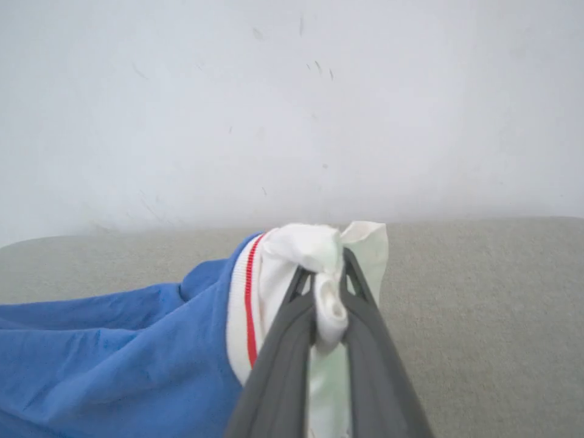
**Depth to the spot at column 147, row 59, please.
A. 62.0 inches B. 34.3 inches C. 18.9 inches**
C

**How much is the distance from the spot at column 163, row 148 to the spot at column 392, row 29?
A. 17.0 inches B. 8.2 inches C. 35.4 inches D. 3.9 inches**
A

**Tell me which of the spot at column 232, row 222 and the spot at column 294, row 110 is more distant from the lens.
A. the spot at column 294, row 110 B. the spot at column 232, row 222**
B

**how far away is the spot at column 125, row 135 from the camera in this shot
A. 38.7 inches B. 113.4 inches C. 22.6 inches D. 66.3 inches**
C

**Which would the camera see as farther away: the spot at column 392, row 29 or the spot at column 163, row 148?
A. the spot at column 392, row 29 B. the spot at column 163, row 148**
B

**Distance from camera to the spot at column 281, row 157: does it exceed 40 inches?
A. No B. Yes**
A

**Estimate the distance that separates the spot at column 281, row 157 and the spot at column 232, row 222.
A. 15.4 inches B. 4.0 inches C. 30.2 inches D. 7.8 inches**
D

